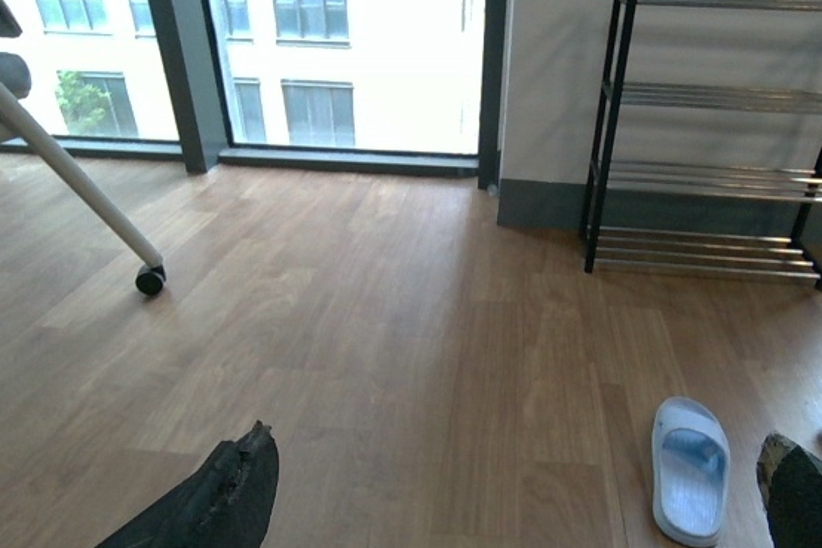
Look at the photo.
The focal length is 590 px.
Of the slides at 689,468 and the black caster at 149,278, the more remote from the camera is the black caster.
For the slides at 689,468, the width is 9.1 centimetres.
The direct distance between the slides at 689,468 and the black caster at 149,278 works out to 102.0 centimetres.
